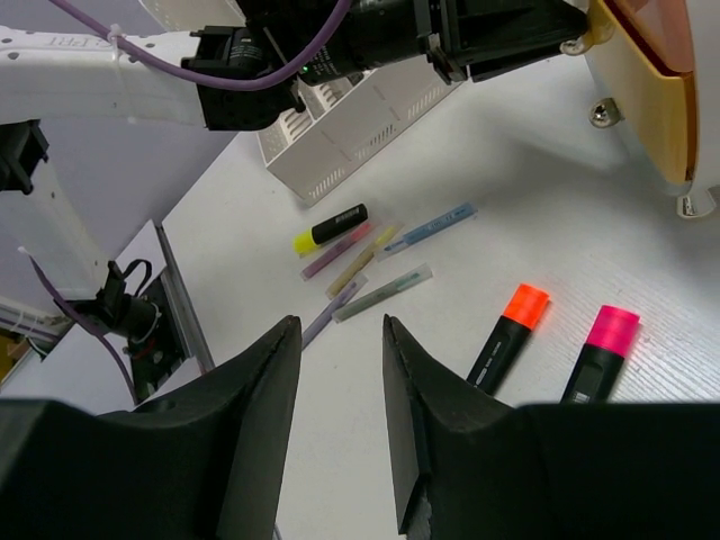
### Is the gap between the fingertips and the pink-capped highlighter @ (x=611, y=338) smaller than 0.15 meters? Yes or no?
no

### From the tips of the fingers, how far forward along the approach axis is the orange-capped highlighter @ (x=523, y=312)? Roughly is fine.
roughly 12 centimeters

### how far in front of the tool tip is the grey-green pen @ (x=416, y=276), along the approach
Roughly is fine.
roughly 20 centimeters

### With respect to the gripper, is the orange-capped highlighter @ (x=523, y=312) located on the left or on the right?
right

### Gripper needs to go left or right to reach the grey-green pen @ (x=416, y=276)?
right

